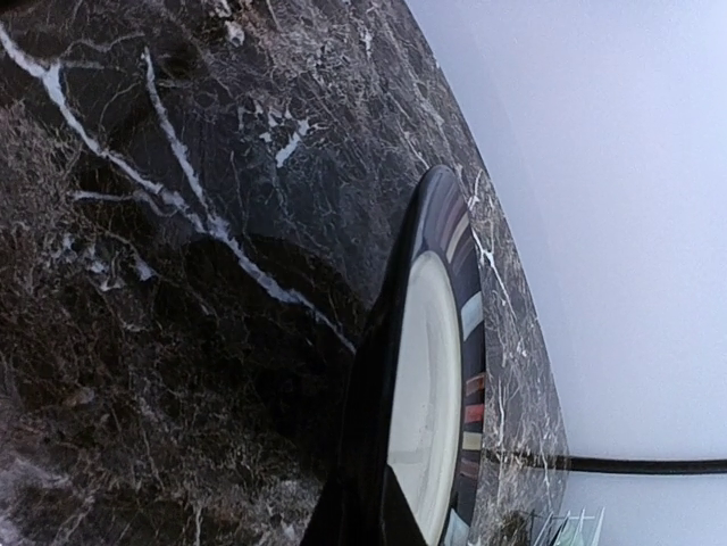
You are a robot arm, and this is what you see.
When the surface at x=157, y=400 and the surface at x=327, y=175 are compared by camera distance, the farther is the surface at x=327, y=175.
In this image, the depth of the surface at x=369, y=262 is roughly 0.242 meters.
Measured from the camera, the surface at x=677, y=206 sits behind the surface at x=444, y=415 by 0.141 meters.
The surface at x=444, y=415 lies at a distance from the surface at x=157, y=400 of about 0.154 meters.
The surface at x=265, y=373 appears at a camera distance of 0.176 meters.
